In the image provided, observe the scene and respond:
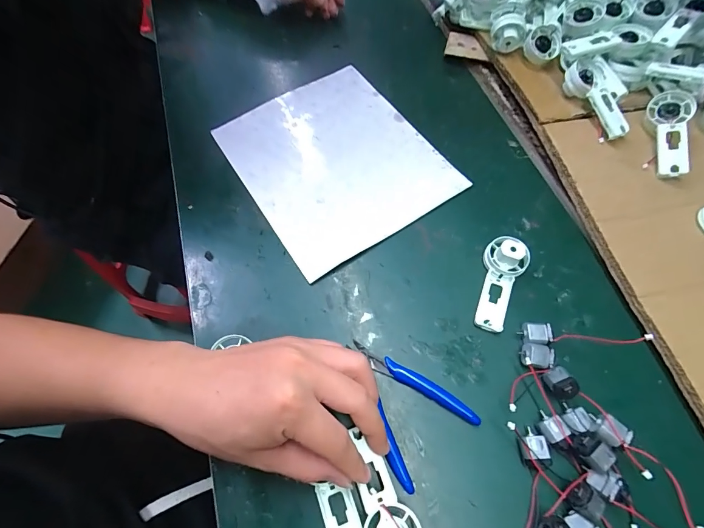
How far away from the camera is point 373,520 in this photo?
9.91 inches

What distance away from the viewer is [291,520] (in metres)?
0.268

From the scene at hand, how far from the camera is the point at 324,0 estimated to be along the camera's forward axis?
0.493 metres

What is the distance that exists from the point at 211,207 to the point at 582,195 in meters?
0.386

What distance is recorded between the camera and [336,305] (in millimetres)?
341

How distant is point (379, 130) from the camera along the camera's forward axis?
1.385ft

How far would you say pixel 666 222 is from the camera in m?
0.348

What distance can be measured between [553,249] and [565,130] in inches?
5.29

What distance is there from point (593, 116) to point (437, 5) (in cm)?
27.2

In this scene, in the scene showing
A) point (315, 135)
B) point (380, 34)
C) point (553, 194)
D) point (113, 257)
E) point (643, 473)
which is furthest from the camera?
point (113, 257)

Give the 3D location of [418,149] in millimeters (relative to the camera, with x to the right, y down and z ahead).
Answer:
(77, -134, 413)

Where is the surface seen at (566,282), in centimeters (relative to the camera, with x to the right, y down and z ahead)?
(20.7, 1.8, 34.2)

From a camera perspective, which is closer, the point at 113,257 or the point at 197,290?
the point at 197,290

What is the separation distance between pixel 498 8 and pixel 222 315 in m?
0.491

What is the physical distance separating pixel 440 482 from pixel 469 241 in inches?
8.62

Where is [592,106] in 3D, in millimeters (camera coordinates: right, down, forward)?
(258, -169, 379)

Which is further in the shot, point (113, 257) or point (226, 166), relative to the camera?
point (113, 257)

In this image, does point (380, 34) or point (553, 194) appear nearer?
point (553, 194)

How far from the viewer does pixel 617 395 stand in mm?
307

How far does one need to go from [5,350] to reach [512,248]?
1.424 feet

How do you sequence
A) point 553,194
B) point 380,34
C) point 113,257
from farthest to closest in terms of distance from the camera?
point 113,257, point 380,34, point 553,194

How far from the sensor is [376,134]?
419mm

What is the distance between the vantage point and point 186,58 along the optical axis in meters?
0.515
